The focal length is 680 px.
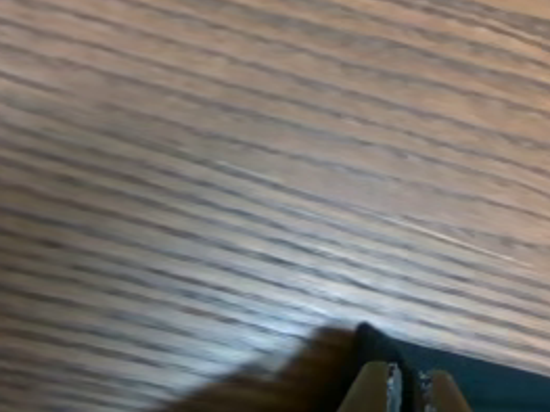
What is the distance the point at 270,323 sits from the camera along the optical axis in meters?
0.12

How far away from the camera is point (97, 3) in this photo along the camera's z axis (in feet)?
0.43

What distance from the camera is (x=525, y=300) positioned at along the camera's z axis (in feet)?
0.45

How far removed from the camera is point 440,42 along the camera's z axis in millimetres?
146

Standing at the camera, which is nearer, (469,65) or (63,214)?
(63,214)

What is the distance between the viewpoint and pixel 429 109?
0.14 m

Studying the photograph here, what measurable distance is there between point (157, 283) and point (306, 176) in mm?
33

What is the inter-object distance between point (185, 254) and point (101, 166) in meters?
0.02

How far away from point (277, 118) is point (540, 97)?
6.3 cm

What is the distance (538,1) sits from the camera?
156 mm

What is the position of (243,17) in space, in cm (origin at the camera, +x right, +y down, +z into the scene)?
(-0.6, -3.8, 13.7)

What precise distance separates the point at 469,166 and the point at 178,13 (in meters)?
0.07

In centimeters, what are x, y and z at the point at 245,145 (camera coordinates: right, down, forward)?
(-0.5, -1.1, 13.1)

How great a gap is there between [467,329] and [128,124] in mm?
74

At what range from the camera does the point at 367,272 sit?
0.13 meters

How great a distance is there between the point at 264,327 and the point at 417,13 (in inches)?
2.98

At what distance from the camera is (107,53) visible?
12.9 centimetres

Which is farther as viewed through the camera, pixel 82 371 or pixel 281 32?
pixel 281 32

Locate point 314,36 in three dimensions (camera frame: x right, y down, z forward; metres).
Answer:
(0.008, -0.035, 0.140)

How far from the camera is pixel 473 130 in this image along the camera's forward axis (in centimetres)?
14.3

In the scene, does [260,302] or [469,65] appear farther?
[469,65]
